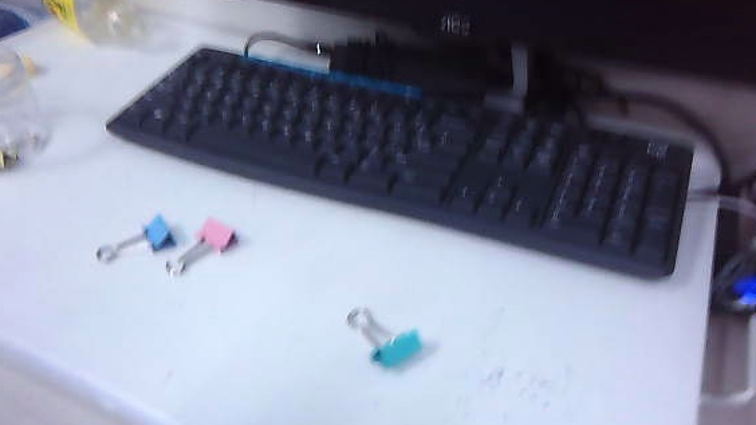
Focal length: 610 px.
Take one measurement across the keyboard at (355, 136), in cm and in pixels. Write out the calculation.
Physical size: about 43.3 cm
Endpoints: (151, 87), (683, 215)
Size in the image = sqrt((683 - 151)^2 + (215 - 87)^2) = 547 px
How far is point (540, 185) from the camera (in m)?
0.425
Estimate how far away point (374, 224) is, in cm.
42.9
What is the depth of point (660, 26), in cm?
41.6
